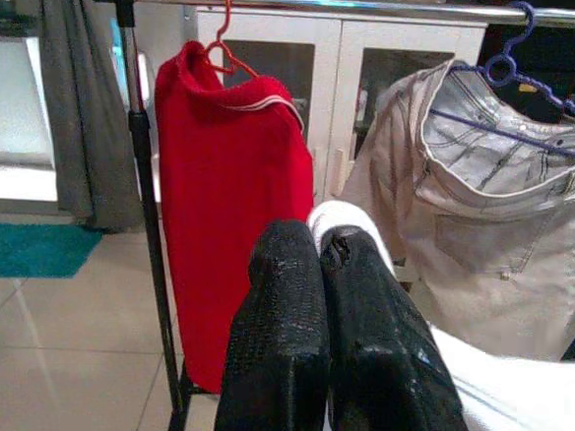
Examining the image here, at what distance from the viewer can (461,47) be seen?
3.208 ft

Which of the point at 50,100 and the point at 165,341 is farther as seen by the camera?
the point at 50,100

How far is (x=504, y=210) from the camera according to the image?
0.501 meters

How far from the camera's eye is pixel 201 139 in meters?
0.599

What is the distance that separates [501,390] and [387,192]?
610mm

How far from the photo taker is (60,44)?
3.696ft

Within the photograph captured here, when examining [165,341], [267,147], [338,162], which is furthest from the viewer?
[338,162]

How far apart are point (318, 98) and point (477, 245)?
57.6cm

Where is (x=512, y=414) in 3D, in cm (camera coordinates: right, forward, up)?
(6.2, 10.9, -5.5)

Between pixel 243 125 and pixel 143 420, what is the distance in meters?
0.730

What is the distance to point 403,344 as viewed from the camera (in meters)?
0.060

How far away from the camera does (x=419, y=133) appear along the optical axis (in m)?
0.538

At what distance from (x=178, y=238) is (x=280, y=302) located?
688 millimetres

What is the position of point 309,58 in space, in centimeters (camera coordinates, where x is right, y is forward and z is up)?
(5.6, 99.0, 39.3)

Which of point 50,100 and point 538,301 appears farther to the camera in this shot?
point 50,100

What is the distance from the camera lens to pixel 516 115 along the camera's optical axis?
62.3 cm

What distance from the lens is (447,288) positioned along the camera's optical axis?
66.9 centimetres

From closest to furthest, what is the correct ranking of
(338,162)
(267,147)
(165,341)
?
(267,147) < (165,341) < (338,162)

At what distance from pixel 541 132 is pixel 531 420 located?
0.592 m

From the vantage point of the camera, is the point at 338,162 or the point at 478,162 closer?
the point at 478,162

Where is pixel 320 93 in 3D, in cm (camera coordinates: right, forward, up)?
(8.5, 101.9, 31.2)

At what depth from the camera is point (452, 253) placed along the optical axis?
25.41 inches

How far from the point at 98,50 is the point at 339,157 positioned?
30.66 inches
